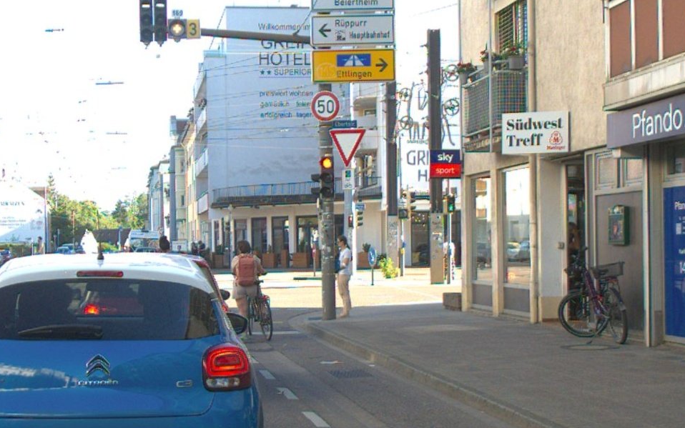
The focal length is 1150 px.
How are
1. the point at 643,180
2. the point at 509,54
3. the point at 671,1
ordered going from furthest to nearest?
1. the point at 509,54
2. the point at 643,180
3. the point at 671,1

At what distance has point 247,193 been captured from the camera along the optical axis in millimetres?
73968

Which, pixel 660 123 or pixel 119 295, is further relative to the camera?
pixel 660 123

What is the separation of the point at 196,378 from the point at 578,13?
13477 mm

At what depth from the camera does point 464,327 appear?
18.9 meters

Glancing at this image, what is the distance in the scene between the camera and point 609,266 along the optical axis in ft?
51.8

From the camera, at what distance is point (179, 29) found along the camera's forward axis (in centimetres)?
2286

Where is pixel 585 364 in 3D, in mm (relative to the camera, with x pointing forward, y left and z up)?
(13271, -2717, -1612)

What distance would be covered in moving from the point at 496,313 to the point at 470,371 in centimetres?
881

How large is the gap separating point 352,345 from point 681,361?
18.9 ft

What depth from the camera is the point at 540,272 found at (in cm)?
1945

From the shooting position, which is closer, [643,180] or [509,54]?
[643,180]

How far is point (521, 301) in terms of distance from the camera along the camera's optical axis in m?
20.7

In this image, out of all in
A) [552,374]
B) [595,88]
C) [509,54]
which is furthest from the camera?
[509,54]

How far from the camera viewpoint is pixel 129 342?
217 inches

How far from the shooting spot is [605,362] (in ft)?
43.9

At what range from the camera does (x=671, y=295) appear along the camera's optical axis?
49.7ft

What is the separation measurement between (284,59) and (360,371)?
201 ft

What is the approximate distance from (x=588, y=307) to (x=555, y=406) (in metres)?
6.77

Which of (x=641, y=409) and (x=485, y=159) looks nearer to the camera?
(x=641, y=409)

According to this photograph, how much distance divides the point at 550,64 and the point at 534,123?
1.30m

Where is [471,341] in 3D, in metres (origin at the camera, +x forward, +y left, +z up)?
(16.46, -1.80, -1.71)

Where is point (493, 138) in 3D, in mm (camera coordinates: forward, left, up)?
(19729, -2512, 1205)
